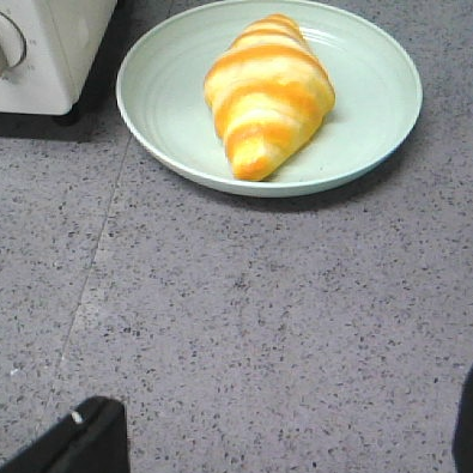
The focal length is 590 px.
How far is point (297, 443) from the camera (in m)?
0.272
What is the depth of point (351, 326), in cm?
31.0
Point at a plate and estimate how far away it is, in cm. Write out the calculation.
Location: (374, 77)
Opposite edges: (117, 98), (420, 98)
Apparent size = 420 - 117 = 303 px
True size ≈ 19.3 cm
Distance = focal length * true size / apparent size = 590 * 19.3 / 303 = 37.6 cm
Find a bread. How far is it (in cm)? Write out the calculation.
Location: (268, 90)
Opposite edges: (232, 45), (296, 150)
Apparent size = sqrt((296 - 232)^2 + (150 - 45)^2) = 123 px
True size ≈ 8.0 cm
Distance = focal length * true size / apparent size = 590 * 8.0 / 123 = 38.4 cm
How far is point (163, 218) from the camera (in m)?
0.352
